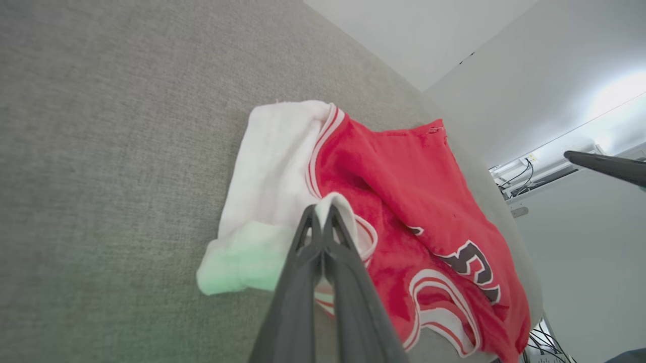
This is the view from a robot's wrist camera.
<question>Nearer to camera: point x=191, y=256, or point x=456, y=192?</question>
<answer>Point x=191, y=256</answer>
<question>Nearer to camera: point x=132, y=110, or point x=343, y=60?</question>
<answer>Point x=132, y=110</answer>
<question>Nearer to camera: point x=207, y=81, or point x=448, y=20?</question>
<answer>Point x=207, y=81</answer>
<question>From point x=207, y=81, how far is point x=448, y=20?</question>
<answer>674 millimetres</answer>
